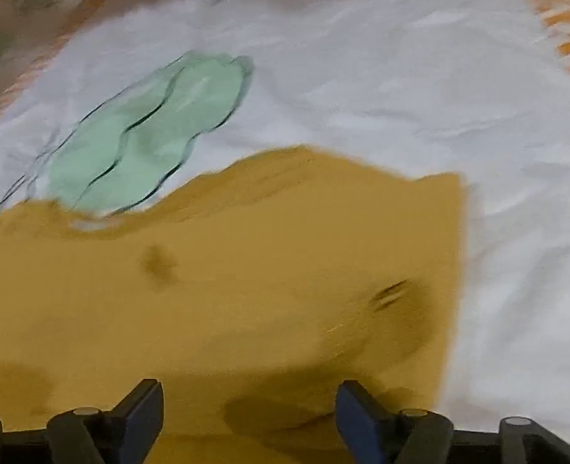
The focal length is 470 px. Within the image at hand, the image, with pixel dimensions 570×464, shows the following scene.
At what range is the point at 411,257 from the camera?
19.4cm

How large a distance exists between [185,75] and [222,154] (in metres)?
0.190

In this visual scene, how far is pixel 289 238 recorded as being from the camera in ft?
0.727

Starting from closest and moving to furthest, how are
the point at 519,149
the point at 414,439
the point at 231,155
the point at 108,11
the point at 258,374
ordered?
1. the point at 414,439
2. the point at 258,374
3. the point at 519,149
4. the point at 231,155
5. the point at 108,11

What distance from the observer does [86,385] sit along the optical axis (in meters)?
0.197

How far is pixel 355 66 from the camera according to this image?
0.350m

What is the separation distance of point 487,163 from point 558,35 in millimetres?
191

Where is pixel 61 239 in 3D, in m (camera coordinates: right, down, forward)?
(-0.152, 0.003, 0.300)

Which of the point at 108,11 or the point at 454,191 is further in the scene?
the point at 108,11

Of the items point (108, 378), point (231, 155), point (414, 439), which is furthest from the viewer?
point (231, 155)

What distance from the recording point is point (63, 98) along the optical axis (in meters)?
0.559

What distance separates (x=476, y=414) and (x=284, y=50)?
1.185 ft

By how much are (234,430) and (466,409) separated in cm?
8.3

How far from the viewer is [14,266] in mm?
296

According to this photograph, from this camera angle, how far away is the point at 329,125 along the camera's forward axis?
0.968 feet

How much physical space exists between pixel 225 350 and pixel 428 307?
82mm

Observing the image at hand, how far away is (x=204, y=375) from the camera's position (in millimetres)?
181

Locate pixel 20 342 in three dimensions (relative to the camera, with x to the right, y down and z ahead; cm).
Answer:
(-15.0, 6.1, 23.5)

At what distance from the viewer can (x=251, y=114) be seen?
13.23 inches

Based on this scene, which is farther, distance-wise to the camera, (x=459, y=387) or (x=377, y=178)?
(x=377, y=178)

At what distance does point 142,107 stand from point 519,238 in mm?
351

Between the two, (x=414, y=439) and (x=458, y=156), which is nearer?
(x=414, y=439)

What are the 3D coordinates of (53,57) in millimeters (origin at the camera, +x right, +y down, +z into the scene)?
(-400, -319, 728)
